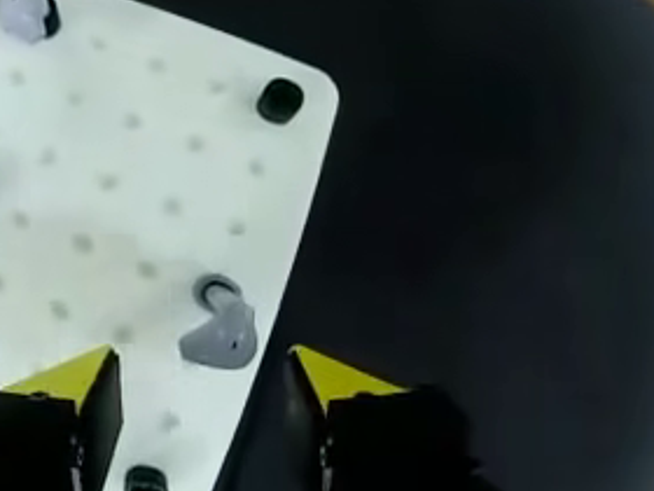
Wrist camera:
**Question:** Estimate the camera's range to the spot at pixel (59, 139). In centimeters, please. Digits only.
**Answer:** 12.7

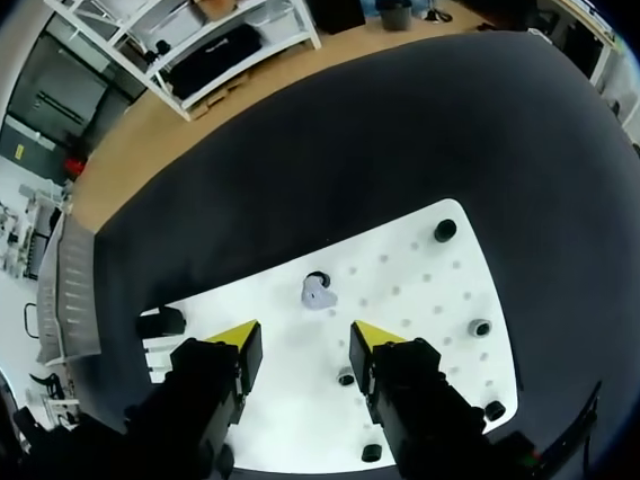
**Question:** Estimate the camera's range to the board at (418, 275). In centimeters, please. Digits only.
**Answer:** 13.1

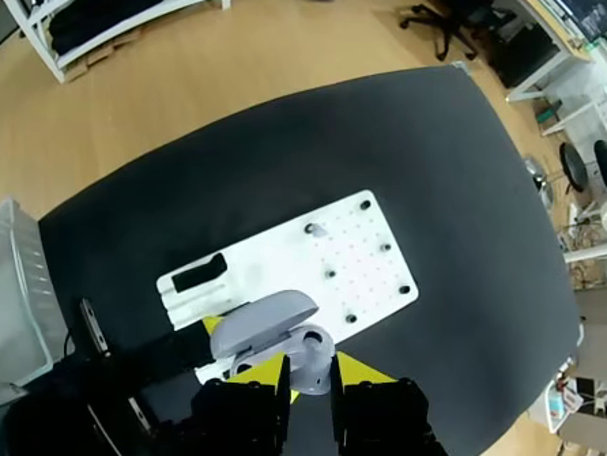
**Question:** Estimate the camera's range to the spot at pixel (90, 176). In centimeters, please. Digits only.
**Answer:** 108.0

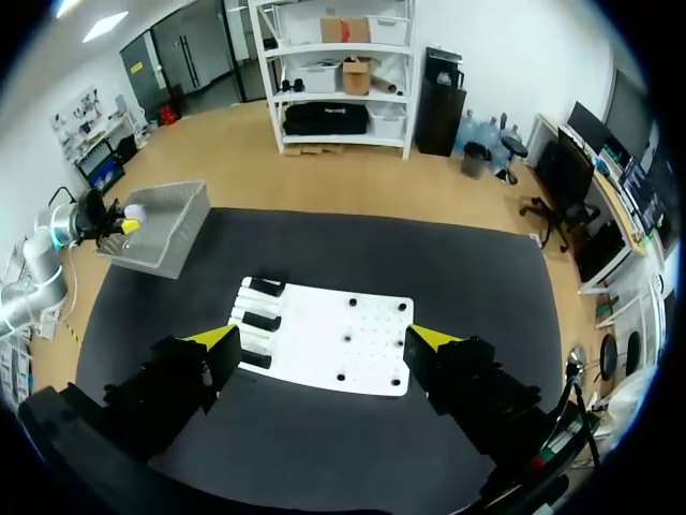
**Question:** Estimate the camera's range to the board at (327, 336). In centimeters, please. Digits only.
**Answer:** 32.9

